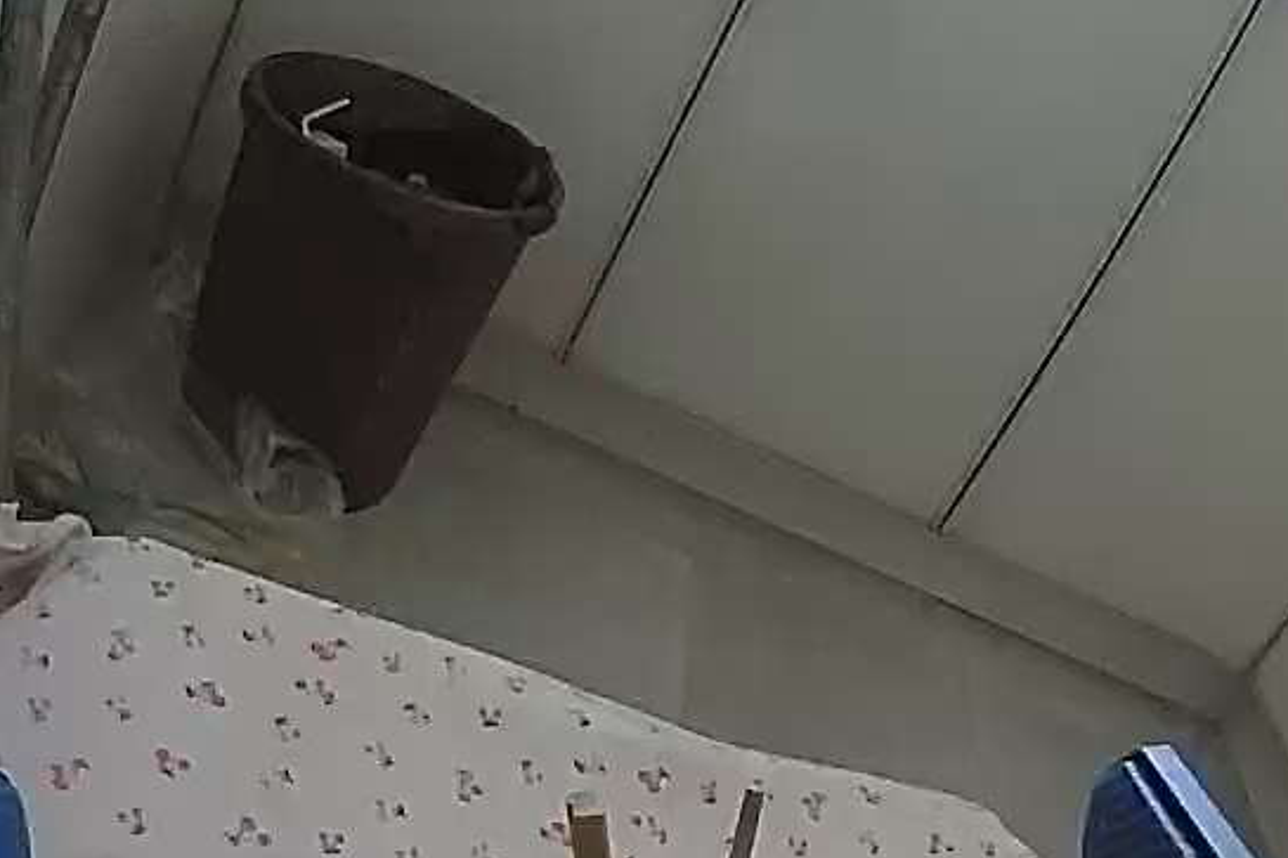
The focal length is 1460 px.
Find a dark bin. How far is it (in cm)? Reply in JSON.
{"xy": [360, 265], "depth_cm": 102.9}
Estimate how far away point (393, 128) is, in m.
1.199
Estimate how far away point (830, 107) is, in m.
1.225
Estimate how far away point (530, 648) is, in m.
1.133
